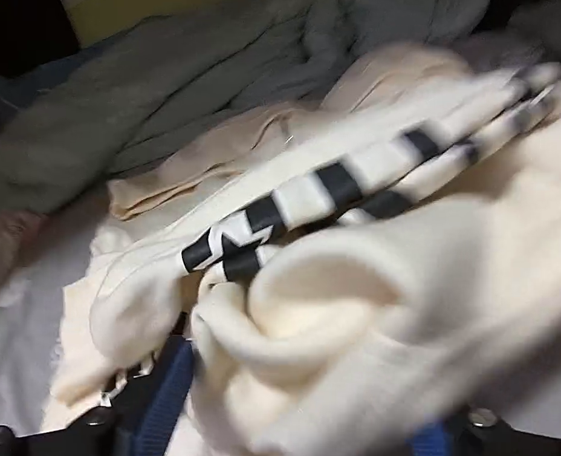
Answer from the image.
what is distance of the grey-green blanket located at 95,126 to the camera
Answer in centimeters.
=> 69.5 centimeters
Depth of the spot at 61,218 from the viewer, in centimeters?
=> 65.3 centimeters
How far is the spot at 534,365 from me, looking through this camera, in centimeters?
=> 13.0 centimeters
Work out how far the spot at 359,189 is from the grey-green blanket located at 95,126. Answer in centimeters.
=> 75.8 centimeters
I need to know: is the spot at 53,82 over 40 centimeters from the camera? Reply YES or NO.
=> YES
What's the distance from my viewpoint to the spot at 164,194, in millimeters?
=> 465 millimeters
